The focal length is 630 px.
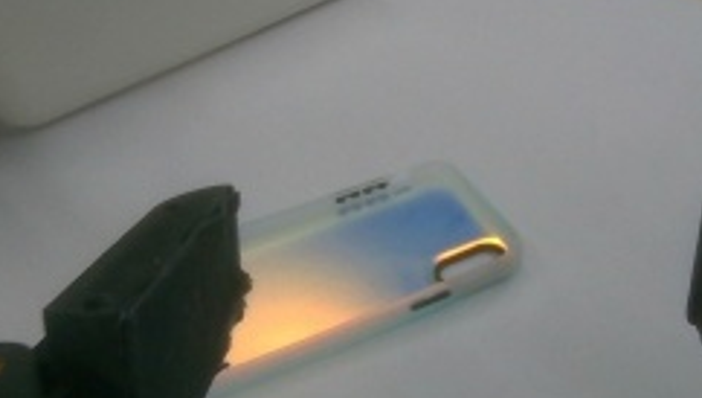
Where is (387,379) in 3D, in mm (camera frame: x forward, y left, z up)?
(215, -13, -61)

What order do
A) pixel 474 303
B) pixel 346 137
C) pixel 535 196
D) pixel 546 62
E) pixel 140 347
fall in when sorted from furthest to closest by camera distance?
1. pixel 546 62
2. pixel 346 137
3. pixel 535 196
4. pixel 474 303
5. pixel 140 347

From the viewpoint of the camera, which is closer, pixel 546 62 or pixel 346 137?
pixel 346 137

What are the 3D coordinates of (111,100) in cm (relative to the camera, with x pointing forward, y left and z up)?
(38.6, 14.1, 5.9)

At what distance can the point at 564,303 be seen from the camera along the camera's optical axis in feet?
0.75

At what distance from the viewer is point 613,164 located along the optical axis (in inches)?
11.15

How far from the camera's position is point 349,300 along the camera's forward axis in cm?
24.4

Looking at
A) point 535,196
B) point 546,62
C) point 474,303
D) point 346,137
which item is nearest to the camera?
point 474,303

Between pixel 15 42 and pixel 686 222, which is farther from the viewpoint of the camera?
pixel 15 42

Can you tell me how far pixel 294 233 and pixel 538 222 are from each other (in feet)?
0.34

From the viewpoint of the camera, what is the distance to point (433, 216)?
0.895 feet

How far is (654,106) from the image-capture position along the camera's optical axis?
1.029 feet

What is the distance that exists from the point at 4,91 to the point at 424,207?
0.23 meters

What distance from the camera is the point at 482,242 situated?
0.26 meters

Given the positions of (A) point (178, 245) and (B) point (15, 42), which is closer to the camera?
(A) point (178, 245)

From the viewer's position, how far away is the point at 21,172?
340mm

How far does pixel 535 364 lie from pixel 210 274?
6.13 inches

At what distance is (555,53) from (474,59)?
49 millimetres

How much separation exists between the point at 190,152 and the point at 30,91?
0.10 metres

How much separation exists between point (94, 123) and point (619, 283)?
290 millimetres

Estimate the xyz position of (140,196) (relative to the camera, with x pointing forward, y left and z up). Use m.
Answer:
(0.312, 0.100, 0.002)

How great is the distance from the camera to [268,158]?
1.058ft

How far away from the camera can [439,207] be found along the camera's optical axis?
277mm
